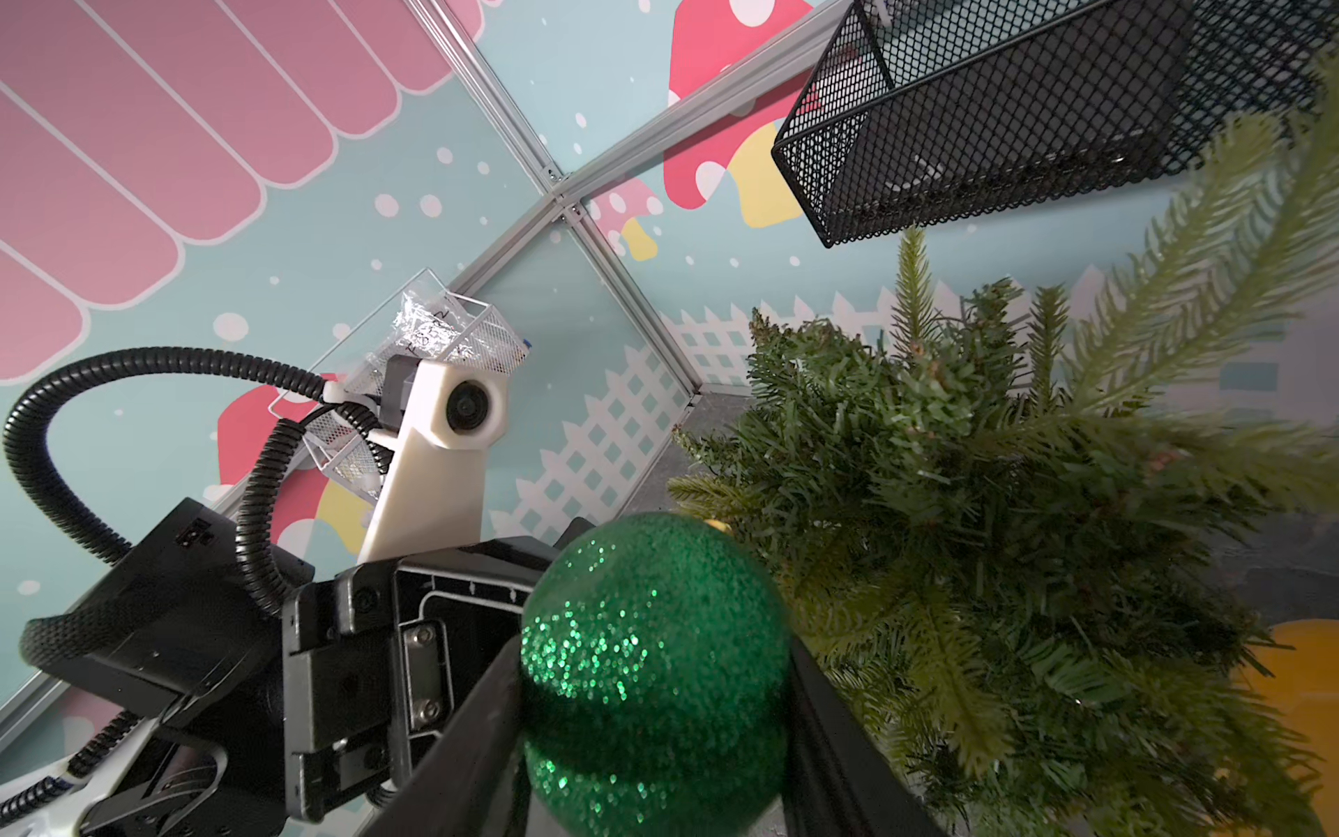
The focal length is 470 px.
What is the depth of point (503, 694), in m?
0.074
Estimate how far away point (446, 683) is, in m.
0.152
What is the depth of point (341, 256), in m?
0.609
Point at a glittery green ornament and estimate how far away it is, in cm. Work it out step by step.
Position in the image: (653, 635)
Edges: (524, 675), (787, 675)
Size in pixels = 787 - 524 = 263 px
Physical size ≈ 4.5 cm
Distance from the camera = focal length * physical size / size in pixels = 470 * 4.5 / 263 = 8.0 cm
